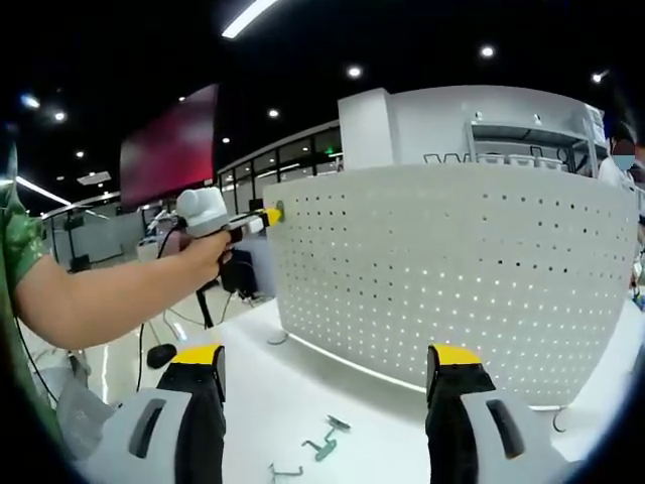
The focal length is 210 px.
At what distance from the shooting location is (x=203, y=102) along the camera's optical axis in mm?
473

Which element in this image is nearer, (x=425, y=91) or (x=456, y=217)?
(x=456, y=217)

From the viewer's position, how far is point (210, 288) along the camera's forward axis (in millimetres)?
2912

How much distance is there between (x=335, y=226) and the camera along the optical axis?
34.4cm

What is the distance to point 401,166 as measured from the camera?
250 mm

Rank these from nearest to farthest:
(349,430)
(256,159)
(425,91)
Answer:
(349,430)
(425,91)
(256,159)

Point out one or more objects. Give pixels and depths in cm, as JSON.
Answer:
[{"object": "white table", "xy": [302, 392], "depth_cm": 33.0}]

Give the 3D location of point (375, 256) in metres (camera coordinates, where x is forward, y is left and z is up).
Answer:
(0.308, -0.072, -0.010)

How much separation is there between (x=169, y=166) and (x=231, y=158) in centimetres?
550.0

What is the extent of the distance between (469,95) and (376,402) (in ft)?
10.04

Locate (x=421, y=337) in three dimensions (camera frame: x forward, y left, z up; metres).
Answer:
(0.283, -0.146, -0.134)

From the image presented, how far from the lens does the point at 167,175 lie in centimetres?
54.3

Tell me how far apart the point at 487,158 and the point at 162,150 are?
7.534 ft

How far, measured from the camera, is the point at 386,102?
7.063 ft

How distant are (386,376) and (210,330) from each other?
498 millimetres

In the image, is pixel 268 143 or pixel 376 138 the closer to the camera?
pixel 376 138

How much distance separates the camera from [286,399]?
1.024 feet

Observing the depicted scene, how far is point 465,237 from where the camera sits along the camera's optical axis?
21.9 centimetres
